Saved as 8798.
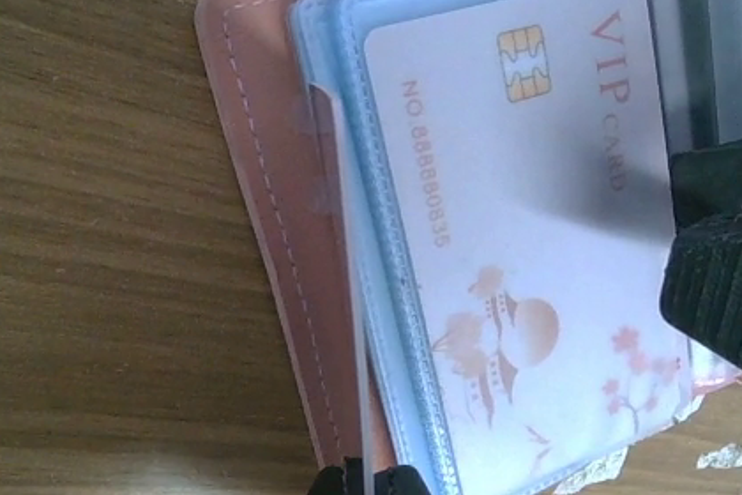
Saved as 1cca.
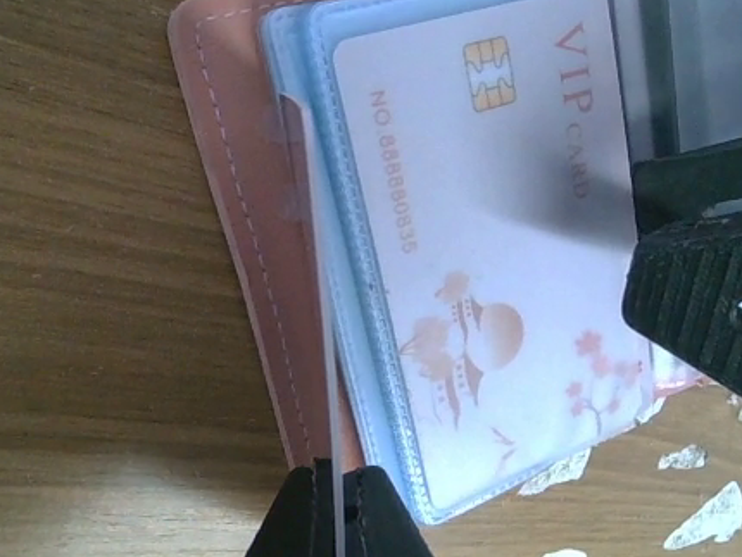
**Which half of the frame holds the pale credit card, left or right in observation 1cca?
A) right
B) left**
A

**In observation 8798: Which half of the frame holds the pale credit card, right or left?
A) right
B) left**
A

